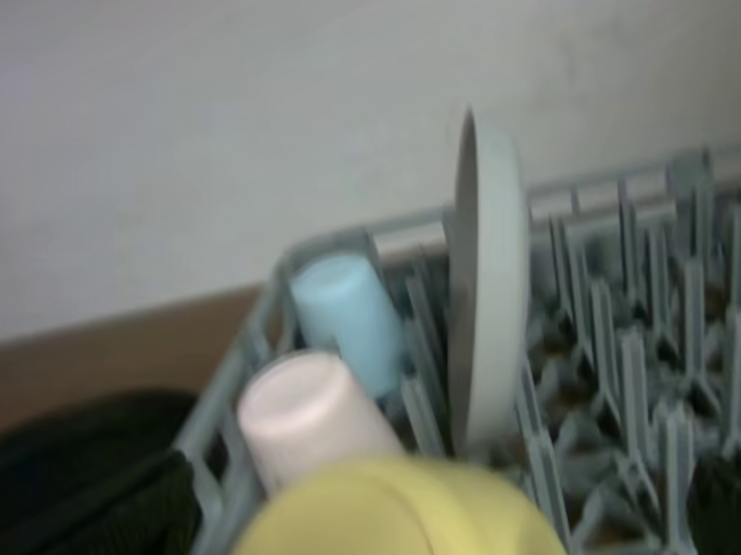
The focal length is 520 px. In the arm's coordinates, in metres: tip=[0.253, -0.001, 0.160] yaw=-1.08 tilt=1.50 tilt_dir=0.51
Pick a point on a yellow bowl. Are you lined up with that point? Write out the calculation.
Yellow bowl: at (395, 522)
Spot straight below the gripper: below the image
Error right in the image: about -0.024 m
Error up in the image: about 0.030 m
Image right, in the arm's axes = (cos(yaw), sin(yaw)) = (cos(-1.08), sin(-1.08)) = (0.471, -0.882)
Image up, in the arm's axes = (-sin(yaw), cos(yaw)) = (0.882, 0.471)
Move = error right * image right + error up * image up = -0.024 * (0.471, -0.882) + 0.030 * (0.882, 0.471) = (0.015, 0.035) m
New position = tip + move = (0.253, -0.001) + (0.015, 0.035) = (0.268, 0.034) m
Length of the move = sqrt(0.015^2 + 0.035^2) = 0.038 m
Lined up (within 0.02 m)? 0.038 >= 0.02, so no
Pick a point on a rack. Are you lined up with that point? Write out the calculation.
Rack: at (732, 369)
Spot straight below the gripper: below the image
Error right in the image: about 0.122 m
Error up in the image: about 0.143 m
Image right, in the arm's axes = (cos(yaw), sin(yaw)) = (cos(-1.08), sin(-1.08)) = (0.471, -0.882)
Image up, in the arm's axes = (-sin(yaw), cos(yaw)) = (0.882, 0.471)
Move = error right * image right + error up * image up = 0.122 * (0.471, -0.882) + 0.143 * (0.882, 0.471) = (0.184, -0.040) m
New position = tip + move = (0.253, -0.001) + (0.184, -0.040) = (0.437, -0.041) m
Length of the move = sqrt(0.184^2 + (-0.040)^2) = 0.188 m
Lined up (within 0.02 m)? 0.188 >= 0.02, so no
